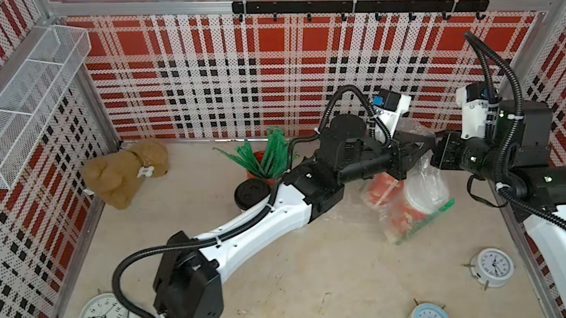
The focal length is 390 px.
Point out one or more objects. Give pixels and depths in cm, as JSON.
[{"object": "brown teddy bear", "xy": [115, 176], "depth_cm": 98.5}, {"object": "black hook rail", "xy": [445, 6], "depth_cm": 89.3}, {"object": "white wire mesh basket", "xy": [3, 141], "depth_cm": 71.6}]
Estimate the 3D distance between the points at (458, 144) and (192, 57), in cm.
72.5
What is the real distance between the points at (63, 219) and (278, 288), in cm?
58.6
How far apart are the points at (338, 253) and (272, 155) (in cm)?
30.1
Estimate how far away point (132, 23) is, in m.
0.97
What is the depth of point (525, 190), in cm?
49.3
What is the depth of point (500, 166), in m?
0.52
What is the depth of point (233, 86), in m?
1.12
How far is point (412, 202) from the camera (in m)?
0.74
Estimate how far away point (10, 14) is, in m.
0.81
